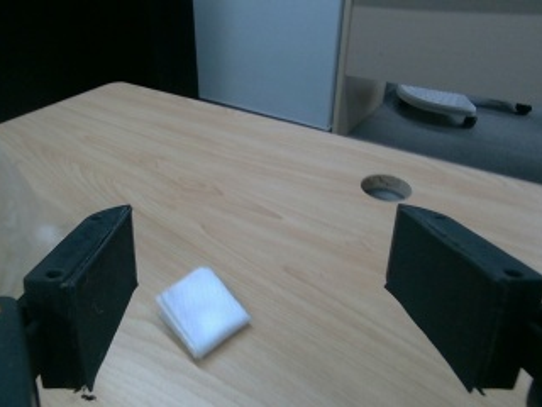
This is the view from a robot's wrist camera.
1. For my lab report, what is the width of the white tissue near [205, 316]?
4.5 cm
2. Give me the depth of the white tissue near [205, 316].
24.5 cm
